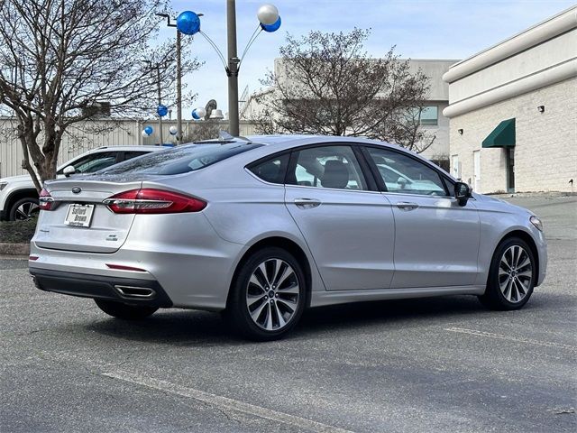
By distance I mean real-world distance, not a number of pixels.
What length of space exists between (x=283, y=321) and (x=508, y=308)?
2646 mm

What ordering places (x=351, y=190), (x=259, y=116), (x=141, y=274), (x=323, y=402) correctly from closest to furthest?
(x=323, y=402), (x=141, y=274), (x=351, y=190), (x=259, y=116)

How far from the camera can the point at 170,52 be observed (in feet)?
52.4

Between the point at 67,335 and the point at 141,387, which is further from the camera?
the point at 67,335

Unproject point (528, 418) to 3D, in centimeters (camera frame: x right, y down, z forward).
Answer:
(125, 105, 443)

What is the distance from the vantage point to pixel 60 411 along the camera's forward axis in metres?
4.38

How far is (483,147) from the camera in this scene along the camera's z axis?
39.0 metres

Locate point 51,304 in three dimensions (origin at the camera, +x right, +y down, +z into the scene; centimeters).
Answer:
(-222, 82, 800)

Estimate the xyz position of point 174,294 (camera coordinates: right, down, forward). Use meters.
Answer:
(-0.77, 0.53, 5.79)

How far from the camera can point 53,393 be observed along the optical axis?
4715 millimetres

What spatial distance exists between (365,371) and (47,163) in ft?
36.8

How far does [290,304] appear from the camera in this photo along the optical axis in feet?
20.9

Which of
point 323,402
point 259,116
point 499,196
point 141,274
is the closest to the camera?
point 323,402

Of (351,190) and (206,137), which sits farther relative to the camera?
(206,137)

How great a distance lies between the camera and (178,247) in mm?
5785

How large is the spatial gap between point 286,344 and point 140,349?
1.05 metres

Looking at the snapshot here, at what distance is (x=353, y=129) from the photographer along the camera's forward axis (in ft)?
80.6

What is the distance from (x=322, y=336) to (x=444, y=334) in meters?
0.98

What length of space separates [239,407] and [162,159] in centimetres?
277

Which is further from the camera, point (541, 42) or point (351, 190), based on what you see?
point (541, 42)

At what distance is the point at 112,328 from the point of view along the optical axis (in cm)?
675

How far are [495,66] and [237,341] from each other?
33975 mm

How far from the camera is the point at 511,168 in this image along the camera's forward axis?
3731 cm
